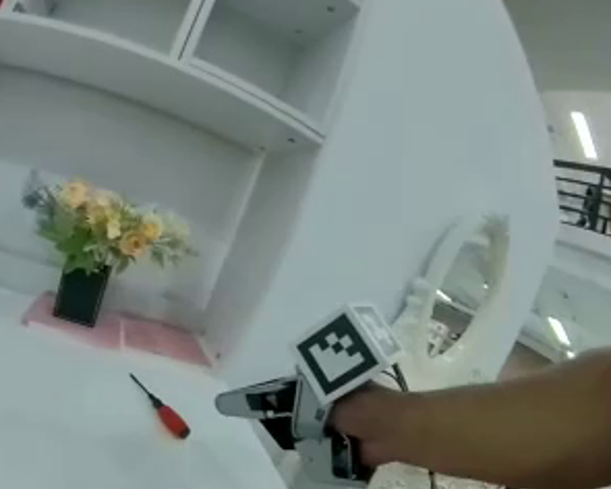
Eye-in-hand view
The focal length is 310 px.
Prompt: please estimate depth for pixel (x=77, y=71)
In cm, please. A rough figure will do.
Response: 53 cm

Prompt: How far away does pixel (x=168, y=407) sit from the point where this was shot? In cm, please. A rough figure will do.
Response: 38 cm

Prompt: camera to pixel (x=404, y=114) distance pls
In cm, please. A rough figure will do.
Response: 110 cm

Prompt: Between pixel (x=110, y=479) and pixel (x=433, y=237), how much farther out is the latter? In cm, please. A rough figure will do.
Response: 105 cm

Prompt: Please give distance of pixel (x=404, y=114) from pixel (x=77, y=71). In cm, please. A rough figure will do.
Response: 93 cm

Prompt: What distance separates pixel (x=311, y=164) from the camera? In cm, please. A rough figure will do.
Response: 65 cm

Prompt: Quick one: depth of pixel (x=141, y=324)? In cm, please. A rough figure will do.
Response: 66 cm

